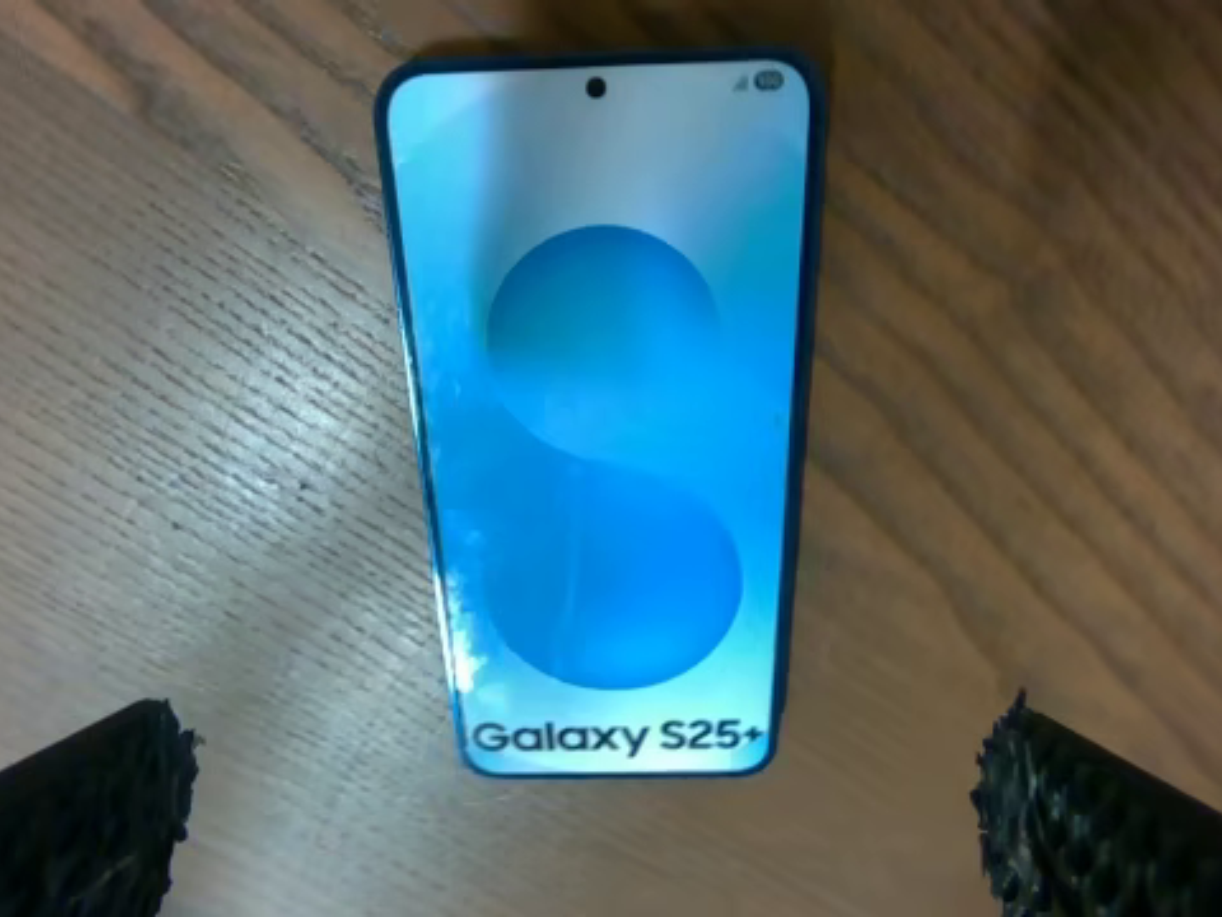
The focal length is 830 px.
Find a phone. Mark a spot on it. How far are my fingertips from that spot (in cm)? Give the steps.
Where the fingertips would meet: pixel (583, 752), depth ≈ 9.5 cm
Phone: pixel (604, 179), depth ≈ 14.2 cm
Ahead = object depth − fingertip depth = 14.2 − 9.5 = 4.7 cm
Right of the fingertips ≈ 0.3 cm
Down from the fingertips ≈ -8.2 cm
Distance = √(ahead² + right² + down²) = √(4.7² + 0.3² + (-8.2)²) = 9.5 cm
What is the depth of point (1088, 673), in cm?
19.6
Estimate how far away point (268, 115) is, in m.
0.14
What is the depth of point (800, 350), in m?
0.15
